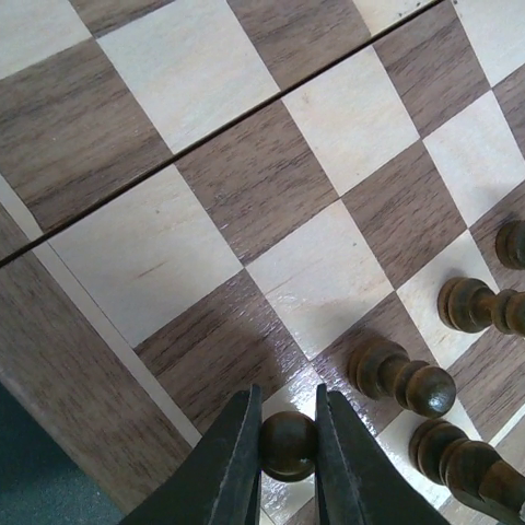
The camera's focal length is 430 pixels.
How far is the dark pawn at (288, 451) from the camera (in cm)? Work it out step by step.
True span ≈ 1.4 cm
Edges: (288, 411), (288, 481)
Apparent span = 481 - 411 = 70 px
Depth = focal length * true span / apparent span = 430 * 1.4 / 70 = 8.6 cm
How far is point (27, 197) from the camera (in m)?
0.085
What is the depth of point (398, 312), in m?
0.117
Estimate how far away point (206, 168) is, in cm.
9.7
